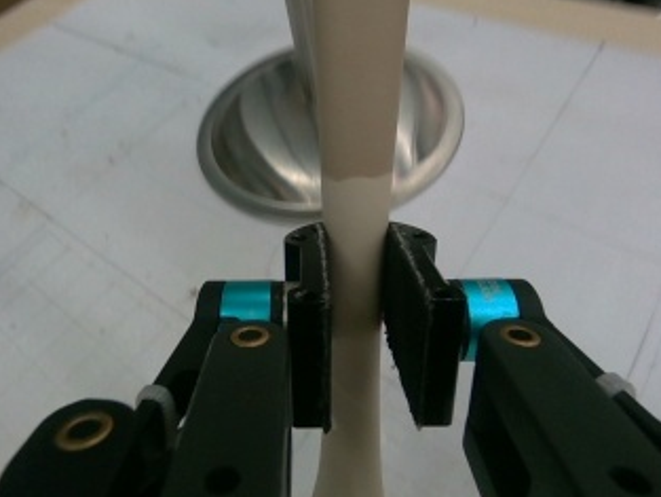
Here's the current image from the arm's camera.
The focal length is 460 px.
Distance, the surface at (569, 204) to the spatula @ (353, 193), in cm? 15.9
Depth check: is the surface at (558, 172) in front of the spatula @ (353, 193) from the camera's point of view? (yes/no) no
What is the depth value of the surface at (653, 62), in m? 0.251
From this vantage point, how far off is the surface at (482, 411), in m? 0.071
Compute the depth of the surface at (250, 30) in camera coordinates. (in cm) 32.2
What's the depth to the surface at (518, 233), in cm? 20.2
